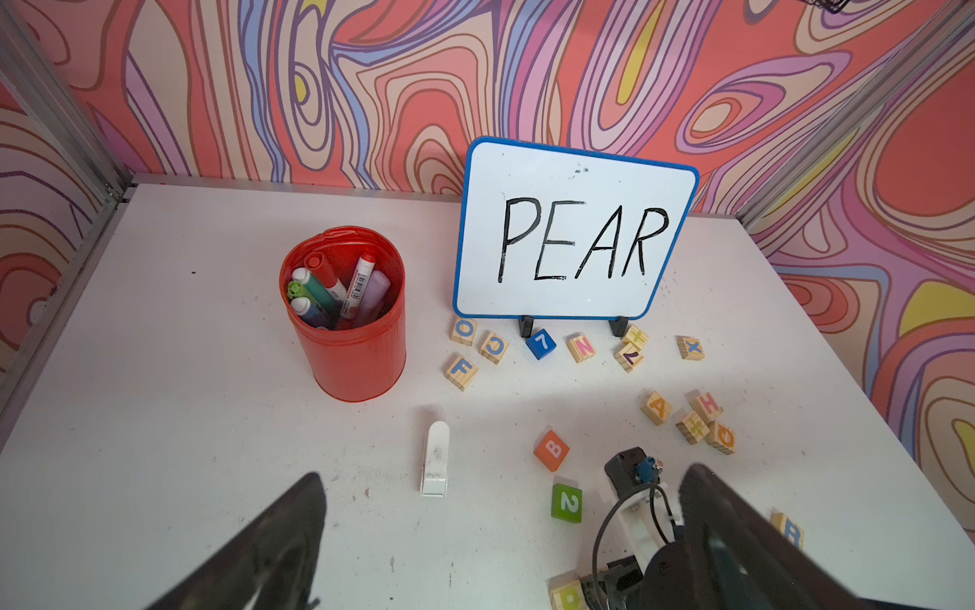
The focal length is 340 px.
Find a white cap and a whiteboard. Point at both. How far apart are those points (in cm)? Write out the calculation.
White cap: at (299, 303), depth ~ 28.6 cm
Whiteboard: at (566, 217), depth ~ 42.1 cm
Difference in the image plane ~ 27.3 cm
Depth difference = 42.1 - 28.6 = 13.5 cm
Total distance = sqrt(difference in the image plane**2 + depth difference**2) = sqrt(27.3**2 + 13.5**2) = 30.5 cm
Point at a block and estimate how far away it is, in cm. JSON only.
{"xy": [566, 496], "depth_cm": 37.1}
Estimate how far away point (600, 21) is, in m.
0.469
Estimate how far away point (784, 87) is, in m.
0.595
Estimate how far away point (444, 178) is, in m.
0.600
